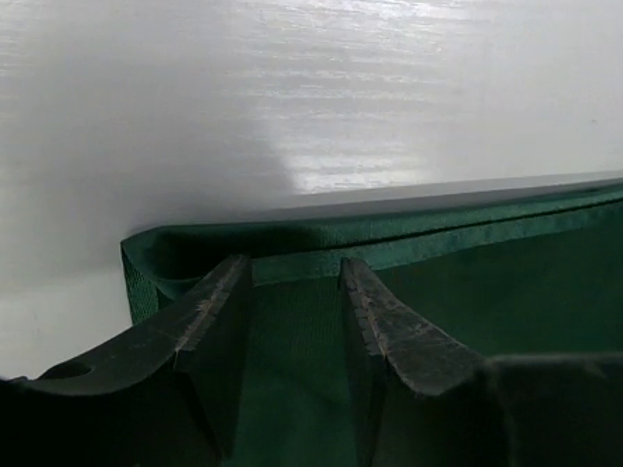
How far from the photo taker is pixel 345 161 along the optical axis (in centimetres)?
16.3

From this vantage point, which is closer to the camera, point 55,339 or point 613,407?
point 613,407

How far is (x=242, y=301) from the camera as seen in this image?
0.130m

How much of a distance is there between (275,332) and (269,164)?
0.194 ft

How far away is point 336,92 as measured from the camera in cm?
15.2

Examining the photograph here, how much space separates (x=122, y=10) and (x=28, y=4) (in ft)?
0.064

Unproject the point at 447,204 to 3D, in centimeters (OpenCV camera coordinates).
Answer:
(4.6, -1.0, 18.4)

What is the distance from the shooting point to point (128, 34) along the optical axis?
0.416 ft

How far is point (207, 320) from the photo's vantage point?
0.319 feet

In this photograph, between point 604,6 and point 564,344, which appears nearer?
point 604,6

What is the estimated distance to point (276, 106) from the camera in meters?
0.148

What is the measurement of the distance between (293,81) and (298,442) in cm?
13.6

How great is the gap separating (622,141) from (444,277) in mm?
84

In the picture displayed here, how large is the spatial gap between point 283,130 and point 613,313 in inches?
7.26

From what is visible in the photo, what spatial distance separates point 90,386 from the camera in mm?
63

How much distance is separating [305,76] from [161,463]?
10.8 cm

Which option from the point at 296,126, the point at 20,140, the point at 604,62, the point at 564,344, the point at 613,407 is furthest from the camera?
the point at 564,344

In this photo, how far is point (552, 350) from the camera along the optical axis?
24.2cm

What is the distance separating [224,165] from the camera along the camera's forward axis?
0.150 metres

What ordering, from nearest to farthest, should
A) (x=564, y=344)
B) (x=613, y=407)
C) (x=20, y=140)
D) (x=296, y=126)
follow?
1. (x=613, y=407)
2. (x=20, y=140)
3. (x=296, y=126)
4. (x=564, y=344)

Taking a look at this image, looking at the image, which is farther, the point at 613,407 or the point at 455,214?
the point at 455,214

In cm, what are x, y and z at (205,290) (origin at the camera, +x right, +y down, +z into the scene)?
(-2.2, 1.2, 11.5)

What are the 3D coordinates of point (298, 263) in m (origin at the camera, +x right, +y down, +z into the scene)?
(-0.004, 0.009, 0.167)
